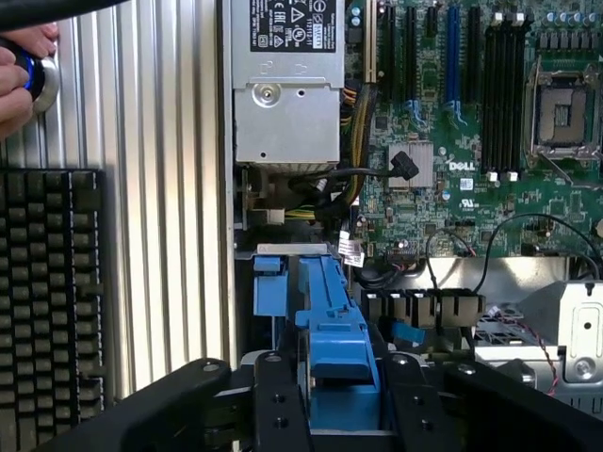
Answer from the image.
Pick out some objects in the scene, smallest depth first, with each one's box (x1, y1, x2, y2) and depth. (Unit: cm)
metal power supply: [232, 0, 345, 173]; 21.8 cm
black power connector: [390, 152, 419, 181]; 31.0 cm
green motherboard: [357, 0, 603, 257]; 36.9 cm
black keyboard: [0, 170, 105, 452]; 37.2 cm

